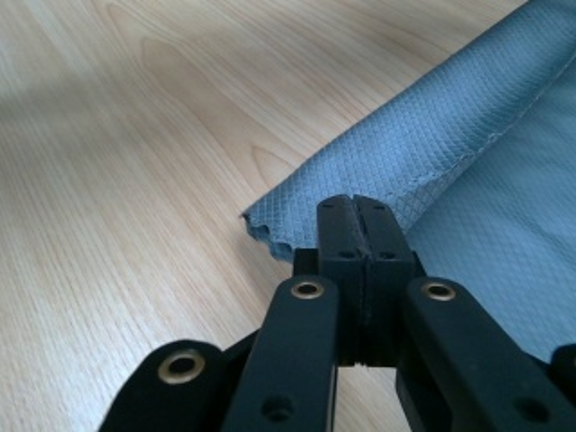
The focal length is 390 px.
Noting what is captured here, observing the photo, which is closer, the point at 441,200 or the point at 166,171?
the point at 441,200

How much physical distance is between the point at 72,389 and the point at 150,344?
0.027m

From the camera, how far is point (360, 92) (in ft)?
0.673

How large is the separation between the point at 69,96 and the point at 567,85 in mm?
271

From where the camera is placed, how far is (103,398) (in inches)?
5.12

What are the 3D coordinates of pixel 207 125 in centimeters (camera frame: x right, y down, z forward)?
(-4.0, -4.6, 20.2)

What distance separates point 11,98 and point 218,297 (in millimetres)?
184

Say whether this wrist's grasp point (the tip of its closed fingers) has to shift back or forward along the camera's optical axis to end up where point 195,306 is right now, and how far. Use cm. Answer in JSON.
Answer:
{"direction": "forward", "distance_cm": 3.3}

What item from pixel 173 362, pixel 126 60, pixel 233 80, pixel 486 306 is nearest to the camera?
pixel 173 362

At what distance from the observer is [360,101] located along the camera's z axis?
201 mm

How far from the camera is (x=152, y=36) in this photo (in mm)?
257

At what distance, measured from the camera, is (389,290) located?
0.257ft

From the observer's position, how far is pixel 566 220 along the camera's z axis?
0.147 meters

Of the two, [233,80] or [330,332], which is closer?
[330,332]

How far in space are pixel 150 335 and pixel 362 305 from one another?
90 millimetres

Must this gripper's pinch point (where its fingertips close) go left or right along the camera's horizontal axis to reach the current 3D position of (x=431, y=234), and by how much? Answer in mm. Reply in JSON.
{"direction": "right", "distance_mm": 39}

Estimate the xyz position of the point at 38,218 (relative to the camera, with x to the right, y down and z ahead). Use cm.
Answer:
(-10.8, 0.1, 17.8)

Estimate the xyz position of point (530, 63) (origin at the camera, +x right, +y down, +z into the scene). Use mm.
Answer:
(121, -76, 186)

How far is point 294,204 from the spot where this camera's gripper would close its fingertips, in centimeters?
4.3

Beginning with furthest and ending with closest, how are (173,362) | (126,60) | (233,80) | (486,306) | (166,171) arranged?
(126,60) > (233,80) > (166,171) > (486,306) > (173,362)

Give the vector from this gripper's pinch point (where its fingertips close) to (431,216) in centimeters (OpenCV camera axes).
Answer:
(4.1, -0.8, 4.5)

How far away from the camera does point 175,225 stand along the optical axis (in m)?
0.167

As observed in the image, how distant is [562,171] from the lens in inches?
6.32

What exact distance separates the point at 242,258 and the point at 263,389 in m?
0.103

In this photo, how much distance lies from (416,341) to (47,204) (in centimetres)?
17.6

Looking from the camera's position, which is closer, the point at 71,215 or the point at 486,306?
the point at 486,306

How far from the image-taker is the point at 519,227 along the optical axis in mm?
147
